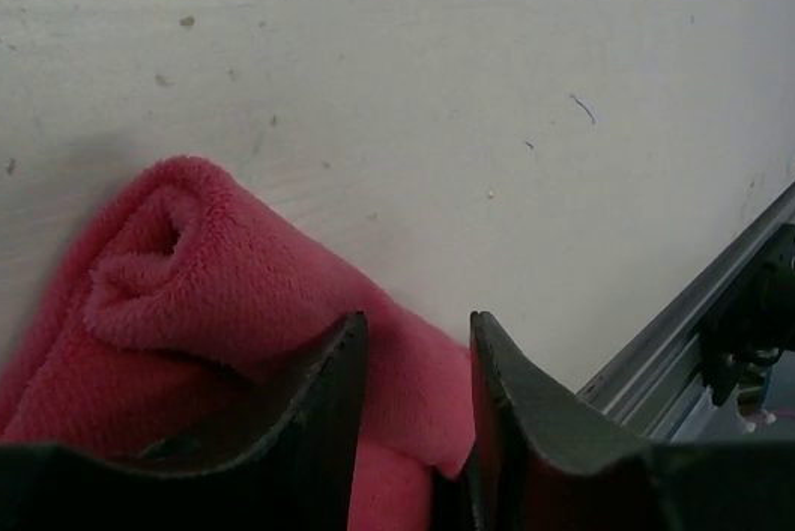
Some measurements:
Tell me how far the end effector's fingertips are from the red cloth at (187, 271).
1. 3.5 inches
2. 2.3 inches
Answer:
2
